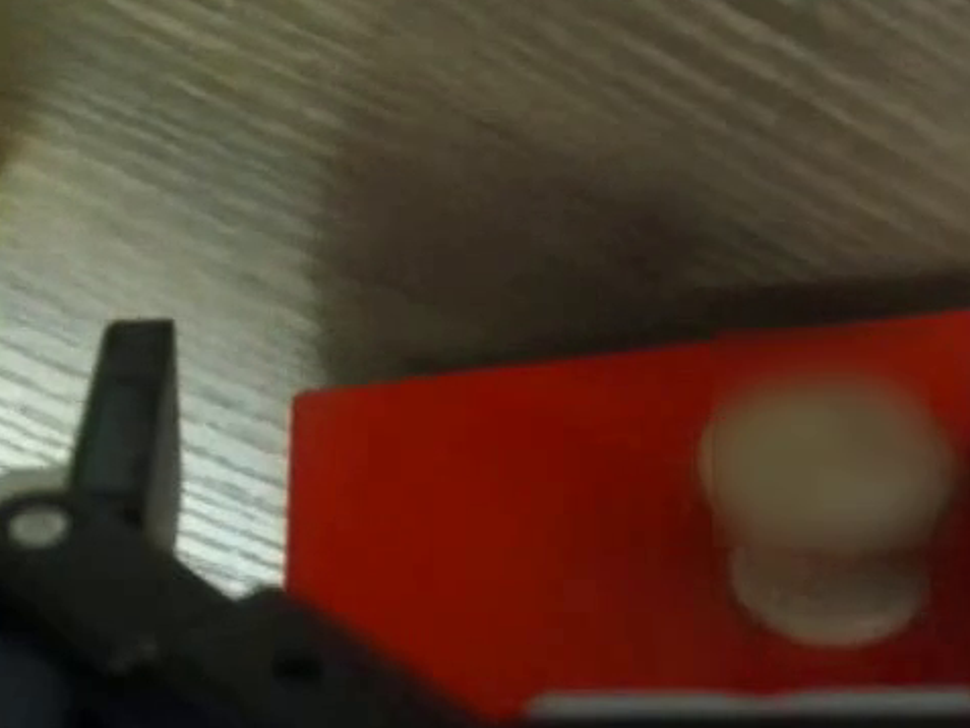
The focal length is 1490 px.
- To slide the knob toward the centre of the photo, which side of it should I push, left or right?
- Right.
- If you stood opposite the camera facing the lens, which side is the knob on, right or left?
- Left.
